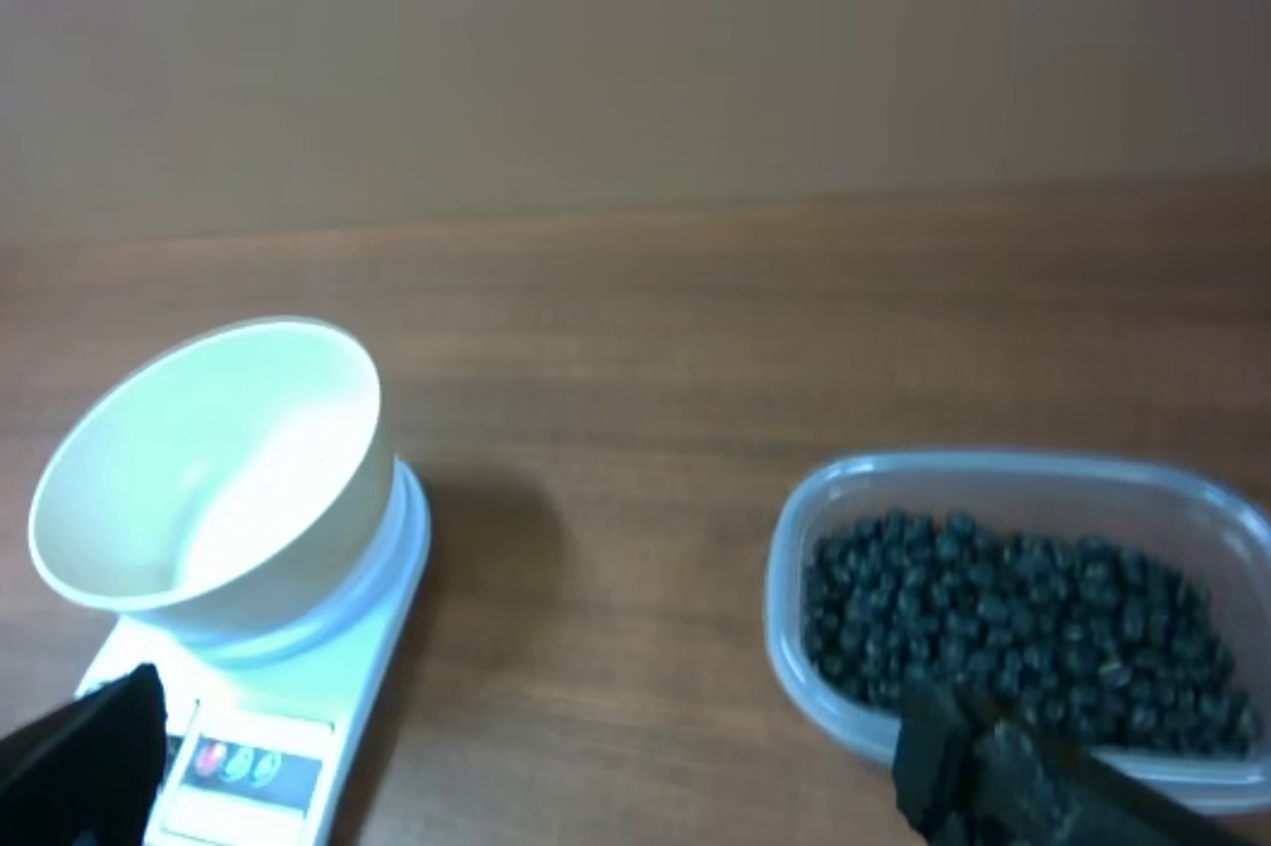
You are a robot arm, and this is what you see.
**I need the width of the bowl near (212, 489). [mm] Just the number.**
157

**closest to cam between the white scale near (272, 698) and the bowl near (212, 489)?**
white scale

